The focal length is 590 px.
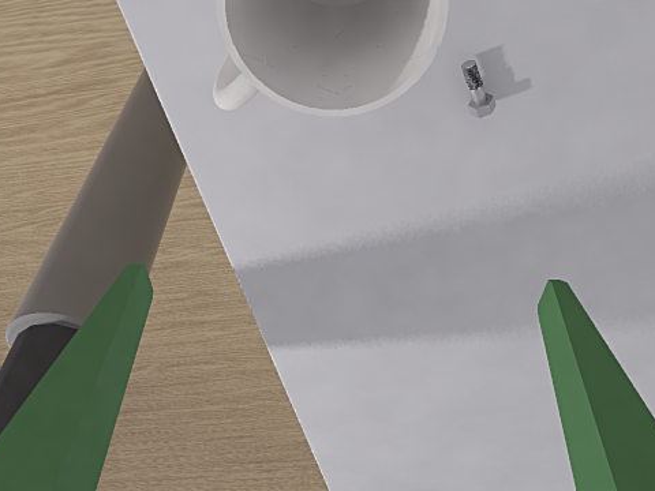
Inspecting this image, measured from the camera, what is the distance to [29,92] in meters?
1.11

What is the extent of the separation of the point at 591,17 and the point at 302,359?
1.117 ft

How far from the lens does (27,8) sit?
99.6 centimetres

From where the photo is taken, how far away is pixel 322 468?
657mm

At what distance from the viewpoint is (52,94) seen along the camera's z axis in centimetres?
110.8

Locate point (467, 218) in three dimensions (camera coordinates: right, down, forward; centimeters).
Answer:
(9.3, -1.8, 39.5)

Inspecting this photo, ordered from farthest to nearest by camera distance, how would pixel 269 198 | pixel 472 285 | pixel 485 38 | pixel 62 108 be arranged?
1. pixel 62 108
2. pixel 472 285
3. pixel 269 198
4. pixel 485 38

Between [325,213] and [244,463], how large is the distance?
193.3 cm

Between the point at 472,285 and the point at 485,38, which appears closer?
the point at 485,38

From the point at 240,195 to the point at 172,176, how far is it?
0.27 m

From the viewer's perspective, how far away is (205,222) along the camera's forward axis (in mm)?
1321

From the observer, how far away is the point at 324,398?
1.827 ft

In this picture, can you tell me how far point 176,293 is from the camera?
149.3cm

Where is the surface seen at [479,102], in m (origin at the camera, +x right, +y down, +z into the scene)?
(0.083, -0.078, 0.323)

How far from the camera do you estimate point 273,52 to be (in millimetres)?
239

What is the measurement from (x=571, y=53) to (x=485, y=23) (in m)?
0.05
